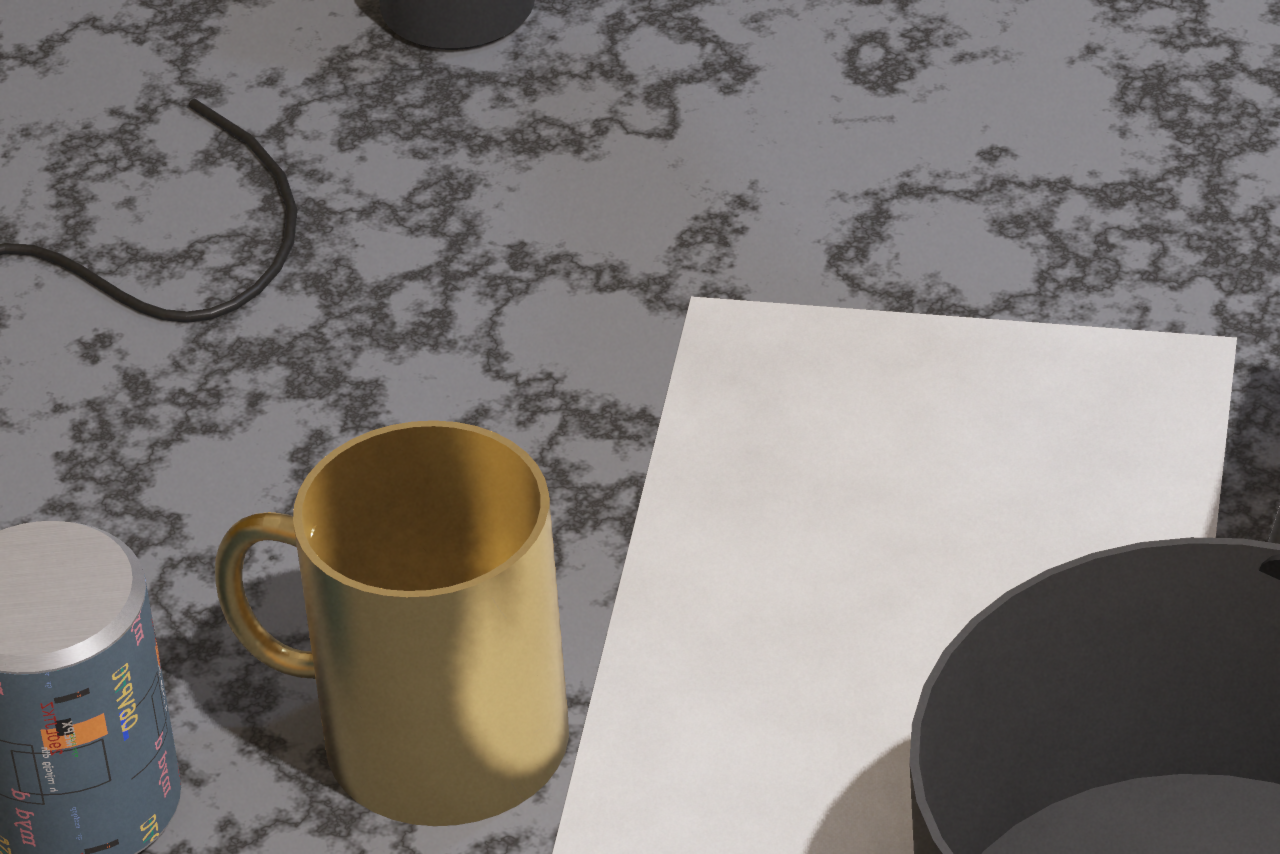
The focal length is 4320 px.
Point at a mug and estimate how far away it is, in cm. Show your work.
Pixel: (422, 662)
Opposite edges: (322, 459), (548, 780)
Apparent span = √((548 − 322)² + (780 − 459)²) = 393 px
Actual span ≈ 14.4 cm
Depth = focal length × actual span / apparent span = 4320 × 14.4 / 393 = 158.3 cm
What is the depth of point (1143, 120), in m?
1.818
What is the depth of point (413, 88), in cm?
185.8
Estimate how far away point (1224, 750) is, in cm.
152.5
